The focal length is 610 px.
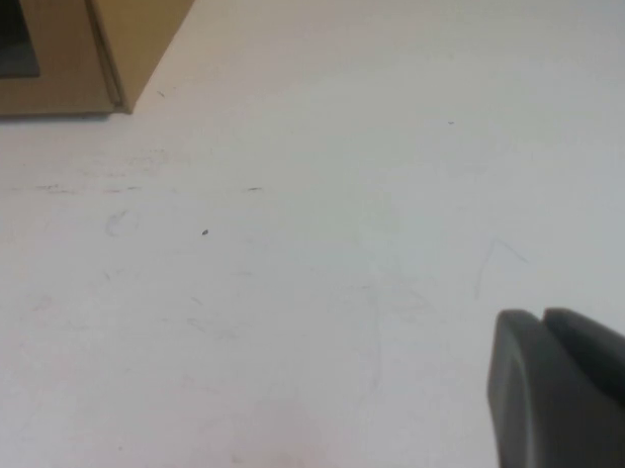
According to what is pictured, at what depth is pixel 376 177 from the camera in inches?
14.47

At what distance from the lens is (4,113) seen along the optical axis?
43.9cm

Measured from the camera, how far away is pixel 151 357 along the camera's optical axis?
273 mm

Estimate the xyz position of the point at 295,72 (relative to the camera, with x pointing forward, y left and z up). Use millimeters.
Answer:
(479, 13, 126)

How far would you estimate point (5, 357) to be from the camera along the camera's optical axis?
0.278 meters

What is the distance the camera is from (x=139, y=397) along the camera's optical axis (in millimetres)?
257

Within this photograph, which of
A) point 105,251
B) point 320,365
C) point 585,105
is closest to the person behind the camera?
point 320,365

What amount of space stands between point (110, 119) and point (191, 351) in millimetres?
230

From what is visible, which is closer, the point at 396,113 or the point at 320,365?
the point at 320,365

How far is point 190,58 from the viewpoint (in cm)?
50.9

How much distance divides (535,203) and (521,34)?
0.224 meters

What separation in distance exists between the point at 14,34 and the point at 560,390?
0.419 metres

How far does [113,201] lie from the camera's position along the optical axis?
1.193 feet

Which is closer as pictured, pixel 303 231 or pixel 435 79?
pixel 303 231

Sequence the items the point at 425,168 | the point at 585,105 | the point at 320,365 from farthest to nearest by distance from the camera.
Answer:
1. the point at 585,105
2. the point at 425,168
3. the point at 320,365

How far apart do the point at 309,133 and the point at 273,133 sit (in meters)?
0.025

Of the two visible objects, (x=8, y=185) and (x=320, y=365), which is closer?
(x=320, y=365)

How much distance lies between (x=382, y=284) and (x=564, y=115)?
0.646ft

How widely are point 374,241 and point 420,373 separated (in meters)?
0.086

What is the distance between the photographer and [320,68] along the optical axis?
48.2 centimetres

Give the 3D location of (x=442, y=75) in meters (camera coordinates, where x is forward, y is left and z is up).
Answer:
(0.460, -0.097, 0.118)

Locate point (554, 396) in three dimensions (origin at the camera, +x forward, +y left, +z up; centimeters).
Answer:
(8.2, -3.2, -2.2)

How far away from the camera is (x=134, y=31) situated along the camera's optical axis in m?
0.446
